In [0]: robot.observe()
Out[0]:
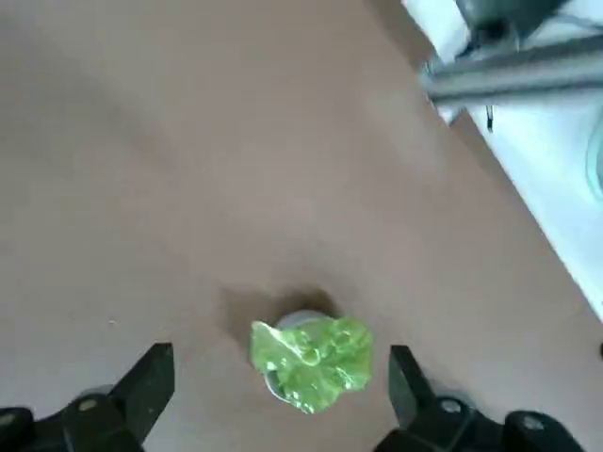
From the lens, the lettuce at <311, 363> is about 41 centimetres away.
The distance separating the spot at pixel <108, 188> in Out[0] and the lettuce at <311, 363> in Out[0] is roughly 28 centimetres.
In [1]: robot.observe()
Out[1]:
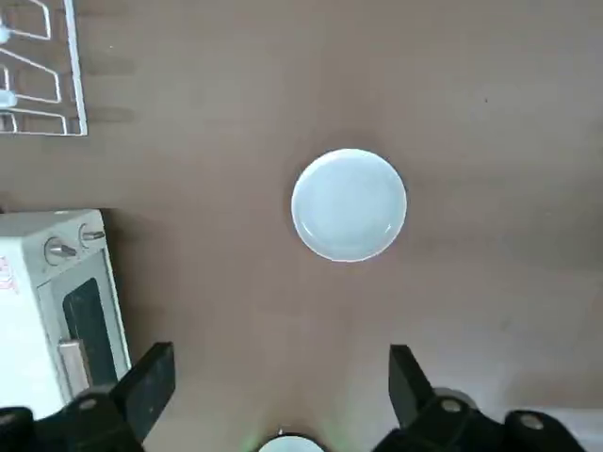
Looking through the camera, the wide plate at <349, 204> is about 60 centimetres away.
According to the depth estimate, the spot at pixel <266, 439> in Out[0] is 50 centimetres from the camera.
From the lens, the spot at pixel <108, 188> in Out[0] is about 36 centimetres away.
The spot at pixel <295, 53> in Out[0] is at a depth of 38 centimetres.
